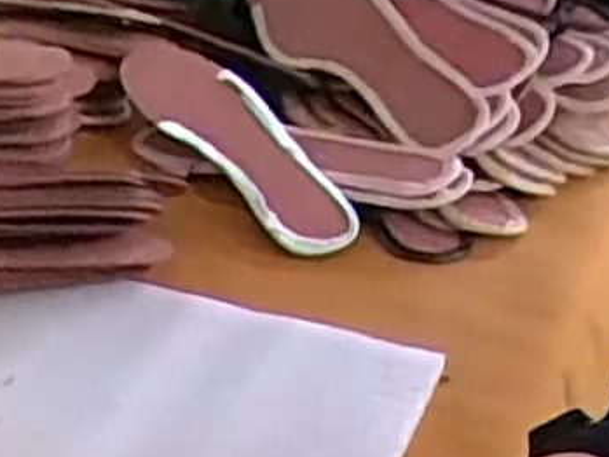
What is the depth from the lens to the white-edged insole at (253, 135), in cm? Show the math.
Edge pixels: (133, 43), (349, 245)
Real size parallel to the image plane ≈ 18.0 cm
Size in pixels = √((349 − 133)² + (245 − 43)²) = 296 px
Focal length ≈ 1120 px
Depth = focal length × real size ÷ size in pixels = 1120 × 18.0 ÷ 296 = 68.1 cm
